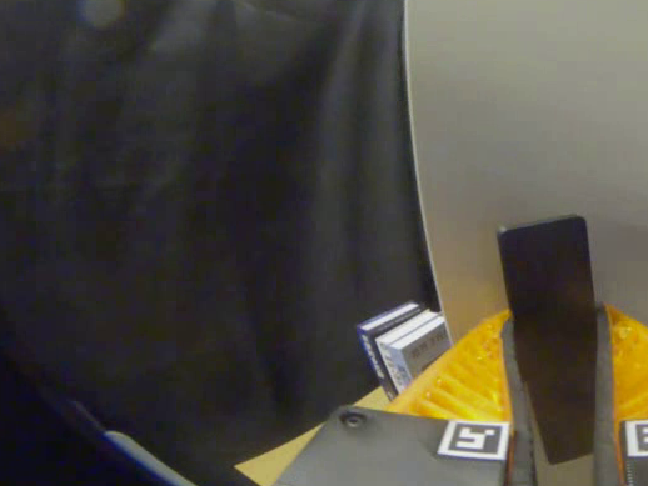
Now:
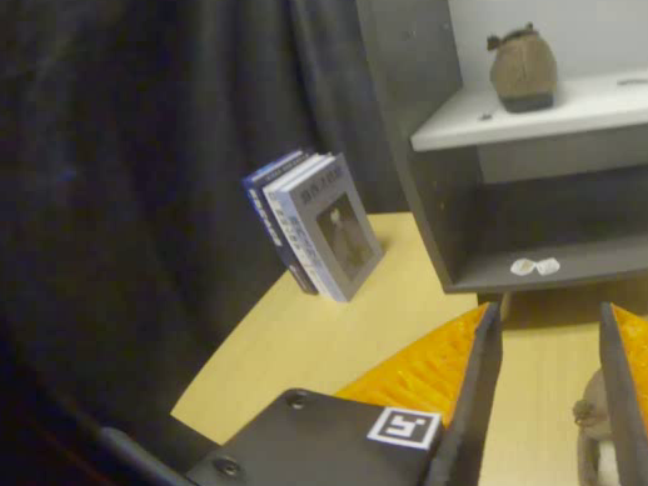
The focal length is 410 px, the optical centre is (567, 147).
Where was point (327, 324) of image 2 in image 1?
hidden
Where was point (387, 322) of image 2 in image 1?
hidden
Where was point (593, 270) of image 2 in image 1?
hidden
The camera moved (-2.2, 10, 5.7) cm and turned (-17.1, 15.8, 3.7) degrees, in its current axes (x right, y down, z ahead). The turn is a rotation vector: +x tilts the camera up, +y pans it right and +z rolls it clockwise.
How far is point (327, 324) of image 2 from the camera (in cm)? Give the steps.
In image 1: hidden, so can't triangulate
Estimated depth ≈ 37.6 cm
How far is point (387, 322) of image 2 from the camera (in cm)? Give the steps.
In image 1: hidden, so can't triangulate
Estimated depth ≈ 38.6 cm
